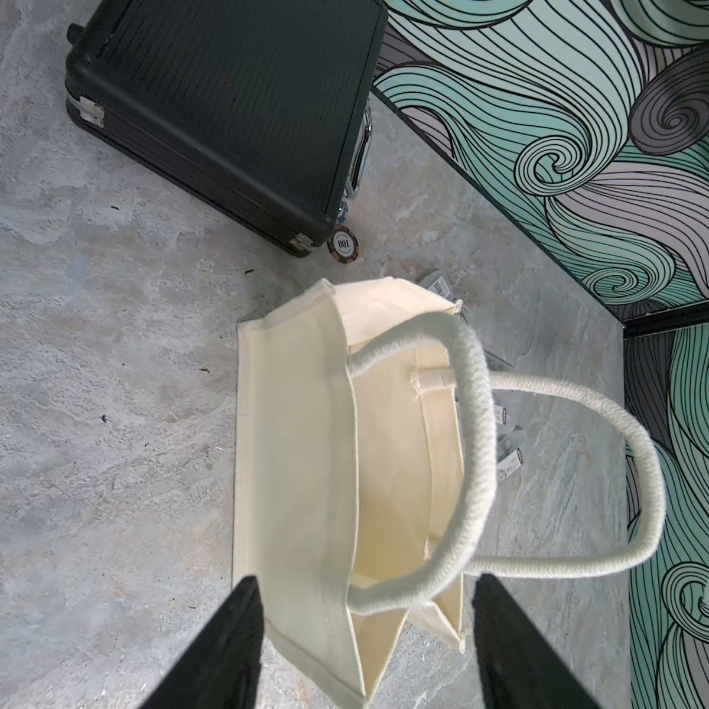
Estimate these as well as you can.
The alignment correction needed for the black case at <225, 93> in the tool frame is 11.6 centimeters to the left and 12.5 centimeters up.
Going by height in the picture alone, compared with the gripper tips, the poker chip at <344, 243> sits higher.
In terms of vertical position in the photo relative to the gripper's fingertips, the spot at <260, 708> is further down.
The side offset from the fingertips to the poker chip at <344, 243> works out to 2.6 centimeters to the left.
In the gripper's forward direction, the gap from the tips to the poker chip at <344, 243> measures 38.9 centimeters.
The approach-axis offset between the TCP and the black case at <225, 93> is 31.9 centimeters.
